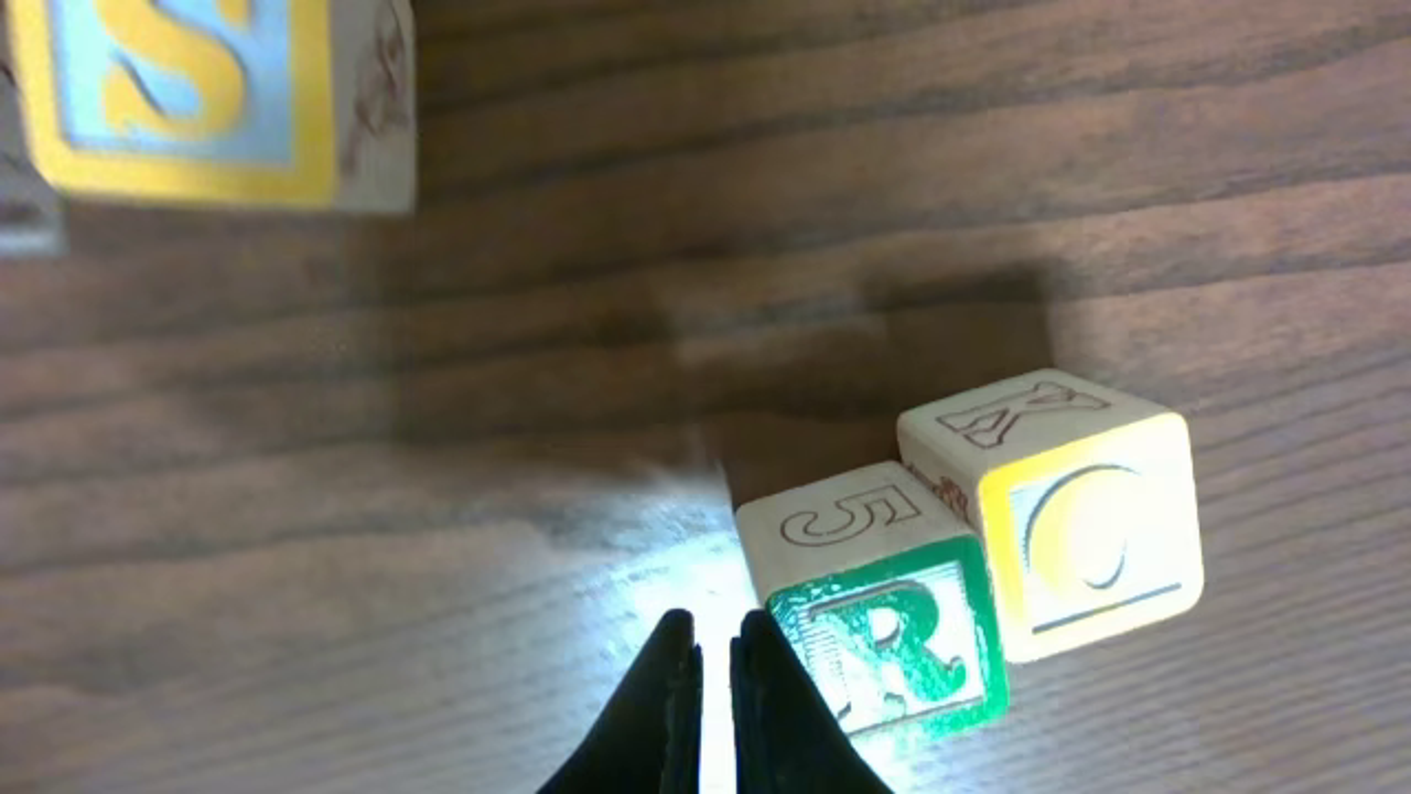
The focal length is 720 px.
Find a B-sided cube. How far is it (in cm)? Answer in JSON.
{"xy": [1050, 455], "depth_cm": 8.9}
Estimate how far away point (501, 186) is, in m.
0.105
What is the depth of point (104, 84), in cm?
7.1
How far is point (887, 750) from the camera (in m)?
0.093
